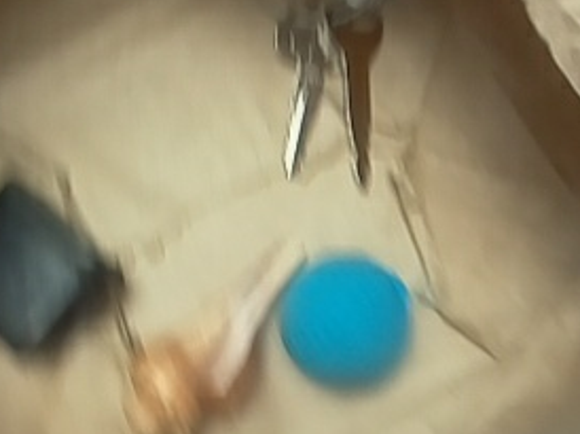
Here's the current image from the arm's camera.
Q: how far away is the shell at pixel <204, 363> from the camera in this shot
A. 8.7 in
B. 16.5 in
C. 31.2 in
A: A. 8.7 in
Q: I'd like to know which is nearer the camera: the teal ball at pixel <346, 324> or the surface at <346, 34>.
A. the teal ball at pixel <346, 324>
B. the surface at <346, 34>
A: A. the teal ball at pixel <346, 324>
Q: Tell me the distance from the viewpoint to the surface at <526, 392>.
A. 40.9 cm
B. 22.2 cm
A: B. 22.2 cm
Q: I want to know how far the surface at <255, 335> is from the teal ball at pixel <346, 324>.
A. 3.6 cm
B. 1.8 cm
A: A. 3.6 cm
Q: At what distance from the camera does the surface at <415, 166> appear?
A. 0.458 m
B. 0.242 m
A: B. 0.242 m
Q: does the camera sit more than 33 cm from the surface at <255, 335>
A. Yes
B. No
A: B. No
